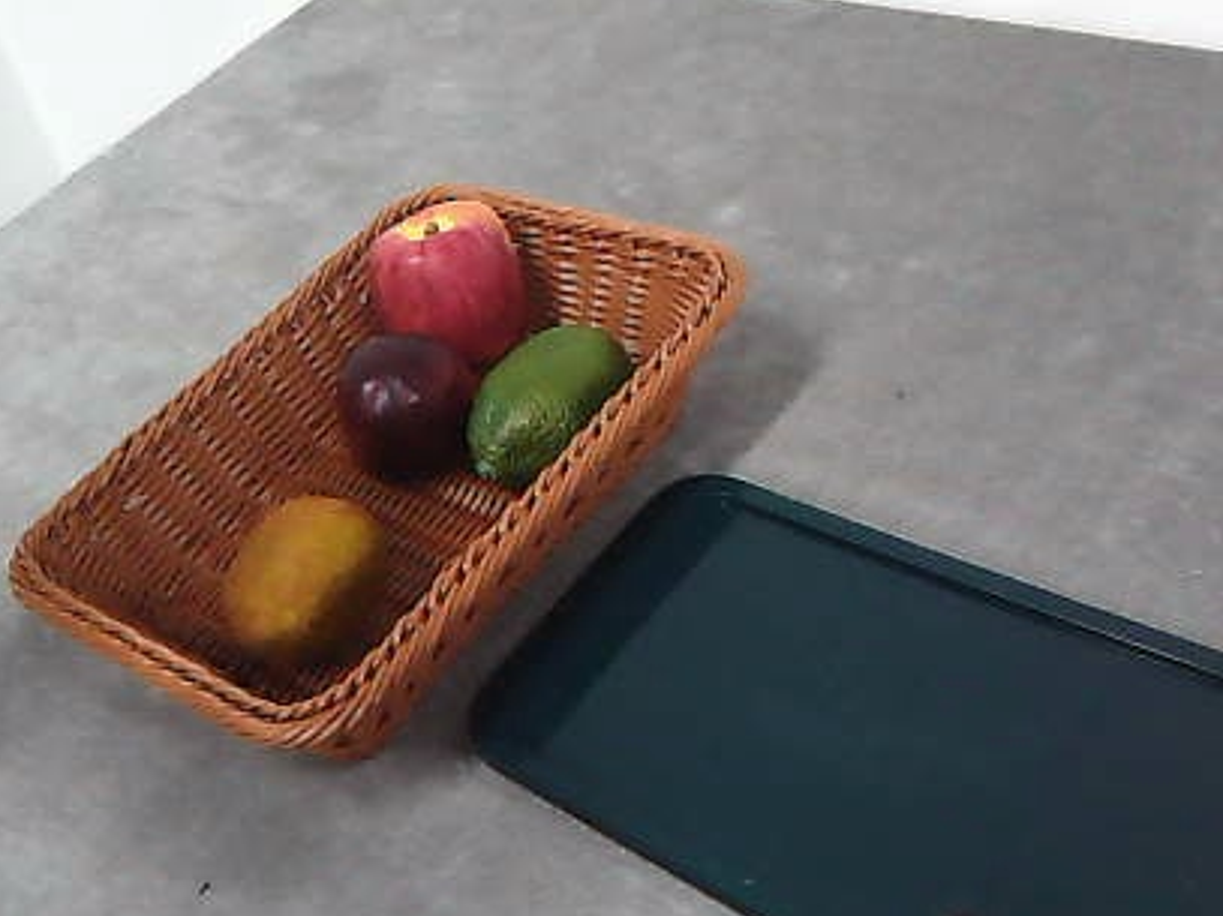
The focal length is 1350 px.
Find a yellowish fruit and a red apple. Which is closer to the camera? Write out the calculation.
Yellowish fruit: at (304, 578), depth ~ 51.0 cm
Red apple: at (449, 277), depth ~ 58.2 cm
Compare the depths: 51.0 < 58.2
Answer: yellowish fruit
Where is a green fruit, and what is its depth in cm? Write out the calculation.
Location: (542, 394)
Edges: (473, 470), (602, 328)
Apparent span = sqrt((602 - 473)**2 + (470 - 328)**2) = 192 px
Real span ~ 7.8 cm
Depth = focal length * real span / apparent span = 1350 * 7.8 / 192 = 54.8 cm
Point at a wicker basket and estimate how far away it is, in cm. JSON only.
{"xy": [169, 521], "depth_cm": 58.8}
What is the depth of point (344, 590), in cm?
51.6
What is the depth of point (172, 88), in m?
1.29
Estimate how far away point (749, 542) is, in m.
0.53
